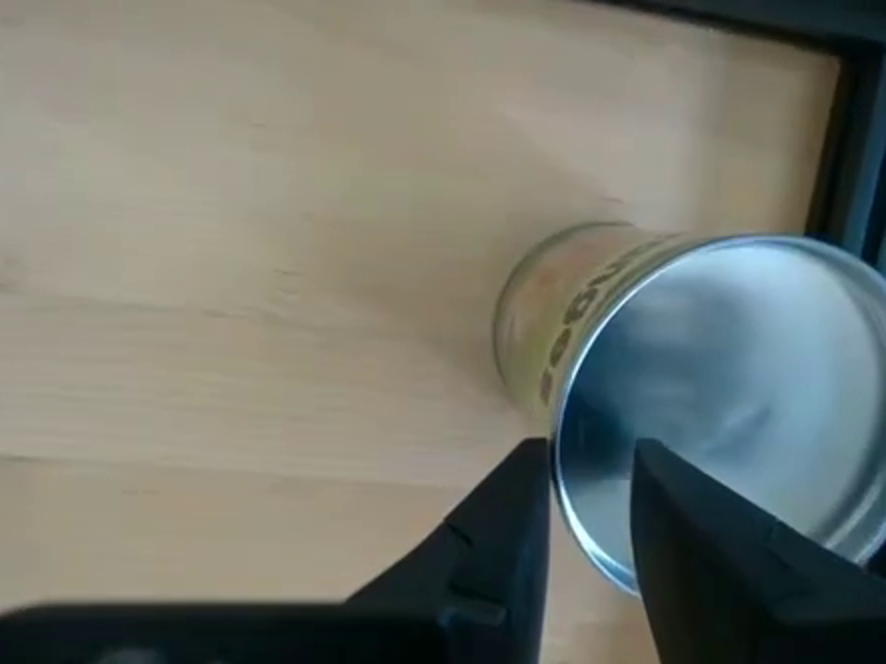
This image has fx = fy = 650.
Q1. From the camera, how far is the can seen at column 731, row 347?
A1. 128 mm

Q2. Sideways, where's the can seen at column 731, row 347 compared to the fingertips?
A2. 28 mm to the right

